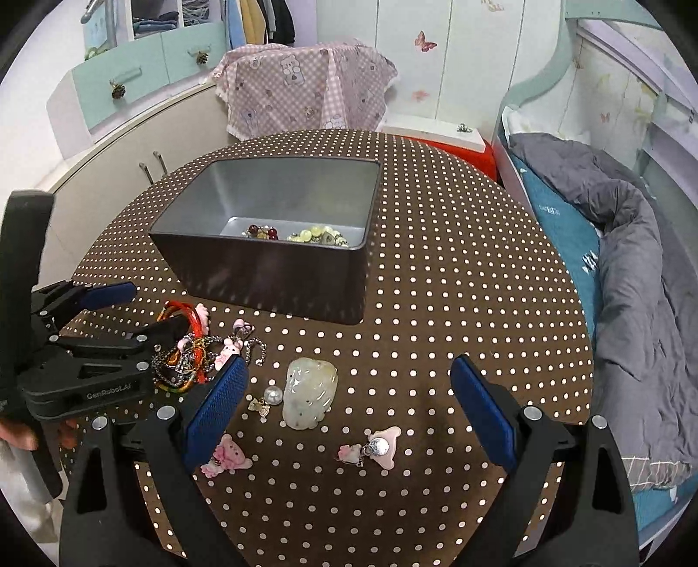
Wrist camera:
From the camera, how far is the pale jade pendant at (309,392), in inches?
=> 5.5 in
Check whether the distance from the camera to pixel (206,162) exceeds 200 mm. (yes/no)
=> Yes
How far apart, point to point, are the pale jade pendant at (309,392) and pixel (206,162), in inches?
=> 14.6 in
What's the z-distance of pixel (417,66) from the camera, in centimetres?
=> 110.9 cm
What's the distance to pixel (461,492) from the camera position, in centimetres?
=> 10.6 cm
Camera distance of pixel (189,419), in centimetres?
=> 6.4 cm
